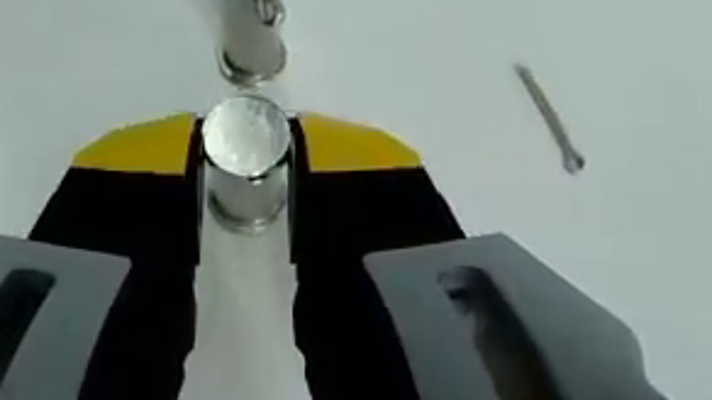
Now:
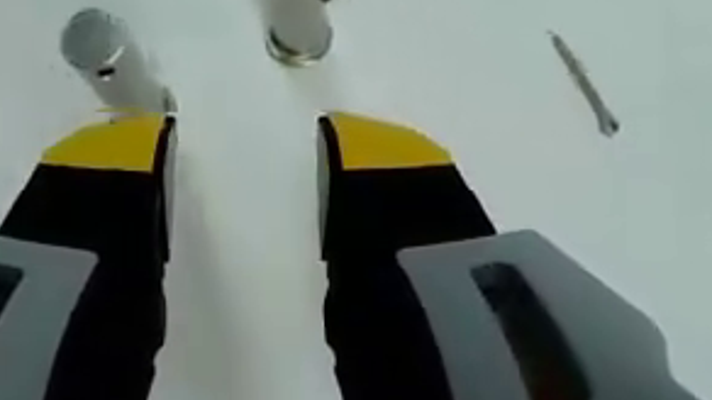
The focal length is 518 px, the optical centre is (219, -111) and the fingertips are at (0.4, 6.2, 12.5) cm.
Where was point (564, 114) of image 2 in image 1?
[529, 146]
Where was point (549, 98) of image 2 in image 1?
[514, 129]
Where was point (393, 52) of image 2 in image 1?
[350, 74]
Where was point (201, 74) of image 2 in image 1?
[152, 91]
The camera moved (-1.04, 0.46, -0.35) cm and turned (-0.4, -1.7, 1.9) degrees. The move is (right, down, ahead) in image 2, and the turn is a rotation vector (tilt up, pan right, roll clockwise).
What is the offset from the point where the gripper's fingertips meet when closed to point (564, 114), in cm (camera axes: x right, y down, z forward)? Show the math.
Same point in image 1: (529, 146)
Lens distortion: large, but it has little effect on this depth
Without the rotation = (529, 146) rotated by (0.4, 1.7, -1.9) degrees = (558, 135)
Shift in y = 135 - 114 = 21 px
Pixels from centre = 135 - (-111) = 246 px
Depth = (focal length * move down - pixels from centre * move ahead) / shift = (518 * 0.46 - 246 * (-0.35)) / 21 = (238.28 - (-86.1)) / 21 = 324.38 / 21 = 15.4 cm
Right of the camera ≈ 13.4 cm
Down from the camera ≈ 8.8 cm
From the fingertips = (right, down, depth) - fingertips = (13.4, 8.8, 15.4) - (0.4, 6.2, 12.5) = (13.0, 2.6, 2.9) cm
Between the fingers? no
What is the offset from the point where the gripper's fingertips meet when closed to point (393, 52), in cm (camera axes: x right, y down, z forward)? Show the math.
Same point in image 1: (350, 74)
Lens distortion: too large to triangulate
Estimated depth ≈ 18.7 cm
Right of the camera ≈ 6.8 cm
Down from the camera ≈ 6.4 cm
From the fingertips = (right, down, depth) - fingertips = (6.8, 6.4, 18.7) - (0.4, 6.2, 12.5) = (6.4, 0.2, 6.2) cm
Between the fingers? no
